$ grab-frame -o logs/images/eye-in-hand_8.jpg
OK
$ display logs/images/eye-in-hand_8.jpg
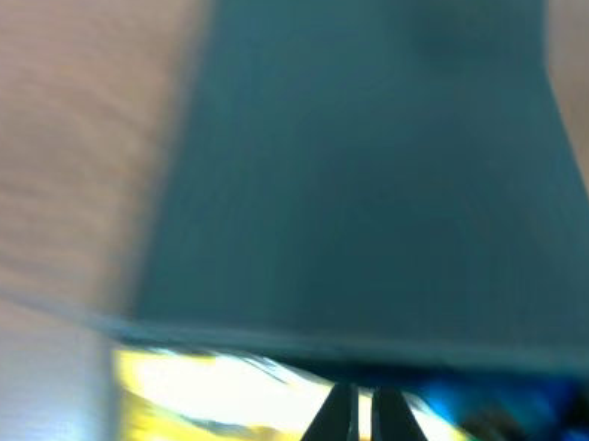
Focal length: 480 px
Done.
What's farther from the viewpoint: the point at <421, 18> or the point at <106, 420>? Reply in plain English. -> For the point at <421, 18> versus the point at <106, 420>, the deeper object is the point at <421, 18>.
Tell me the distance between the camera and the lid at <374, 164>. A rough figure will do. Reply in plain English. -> The distance between the lens and the lid at <374, 164> is 21 cm.
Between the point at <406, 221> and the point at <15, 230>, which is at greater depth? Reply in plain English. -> Between the point at <406, 221> and the point at <15, 230>, the one lying at greater depth is the point at <15, 230>.
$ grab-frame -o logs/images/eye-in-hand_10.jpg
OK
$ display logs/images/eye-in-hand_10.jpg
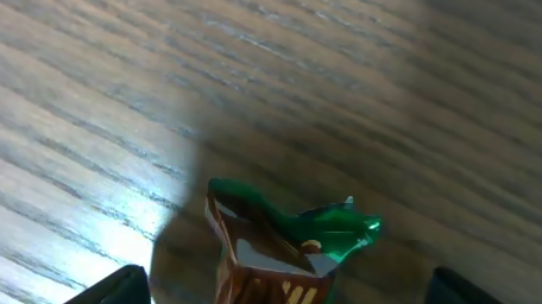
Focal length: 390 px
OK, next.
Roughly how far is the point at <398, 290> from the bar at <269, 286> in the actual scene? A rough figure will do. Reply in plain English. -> The Euclidean distance from the point at <398, 290> to the bar at <269, 286> measures 4 cm.
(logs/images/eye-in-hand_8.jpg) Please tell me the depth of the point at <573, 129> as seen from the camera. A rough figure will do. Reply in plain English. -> The point at <573, 129> lies at roughly 27 cm from the camera.
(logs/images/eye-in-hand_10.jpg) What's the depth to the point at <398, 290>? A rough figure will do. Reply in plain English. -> The camera is separated from the point at <398, 290> by 10 cm.
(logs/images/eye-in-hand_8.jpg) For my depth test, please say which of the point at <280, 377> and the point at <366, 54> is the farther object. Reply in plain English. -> Of the point at <280, 377> and the point at <366, 54>, the one sitting further away is the point at <366, 54>.
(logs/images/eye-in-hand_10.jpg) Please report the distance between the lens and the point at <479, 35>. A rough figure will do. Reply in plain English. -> The distance from the camera to the point at <479, 35> is 9 cm.
